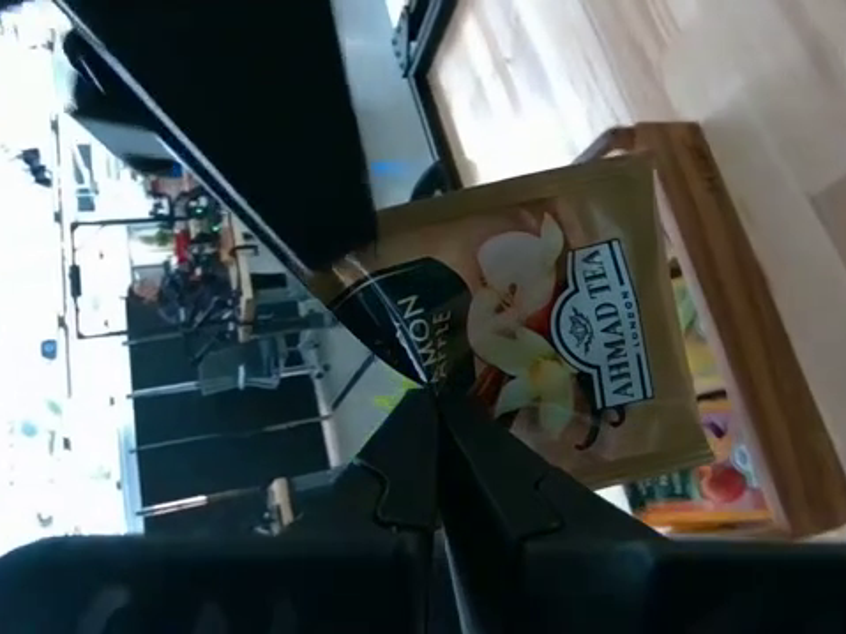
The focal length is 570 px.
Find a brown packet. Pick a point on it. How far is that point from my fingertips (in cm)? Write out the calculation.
Where the fingertips would meet: at (445, 423), depth: about 11.0 cm
Brown packet: at (516, 265), depth: about 10.7 cm
Ahead = object depth - fingertip depth = 10.7 - 11.0 = -0.3 cm
Right of the fingertips: about 1.3 cm
Down from the fingertips: about -3.0 cm
Total distance = sqrt(ahead^2 + right^2 + down^2) = sqrt((-0.3)^2 + 1.3^2 + (-3.0)^2) = 3.3 cm
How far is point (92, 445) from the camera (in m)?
3.902
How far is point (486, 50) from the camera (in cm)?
57.0
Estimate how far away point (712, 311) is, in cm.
30.9
